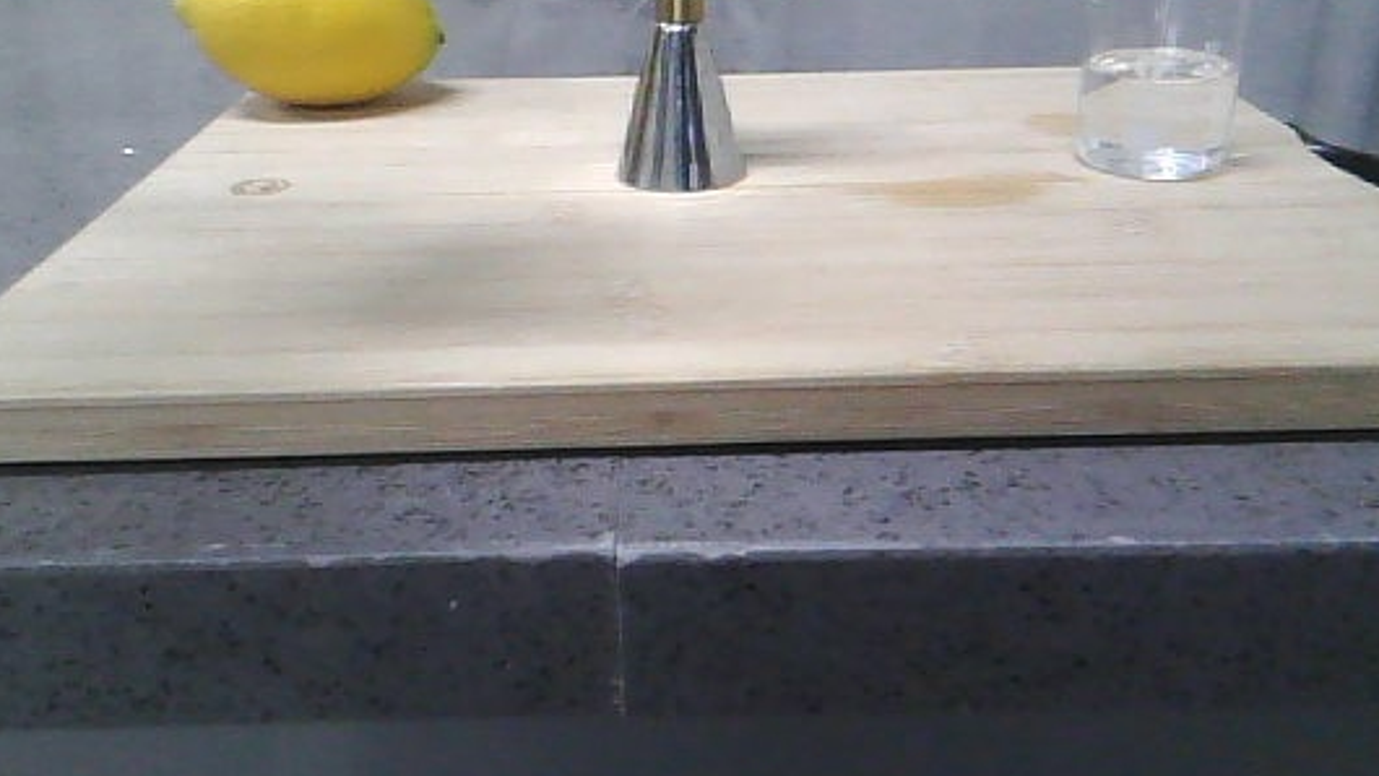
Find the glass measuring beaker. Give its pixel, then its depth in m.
(1151, 108), 0.373 m
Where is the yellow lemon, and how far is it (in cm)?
(303, 14), 43.7 cm
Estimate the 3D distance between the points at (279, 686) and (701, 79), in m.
0.212
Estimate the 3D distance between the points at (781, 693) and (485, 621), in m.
0.060
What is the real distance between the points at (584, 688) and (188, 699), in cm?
7.8
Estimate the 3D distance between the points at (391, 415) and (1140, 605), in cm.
15.5
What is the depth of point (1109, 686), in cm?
25.5
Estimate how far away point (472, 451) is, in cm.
27.0
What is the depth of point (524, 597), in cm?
24.7
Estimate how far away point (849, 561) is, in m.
0.244
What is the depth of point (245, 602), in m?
0.246
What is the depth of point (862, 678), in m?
0.253
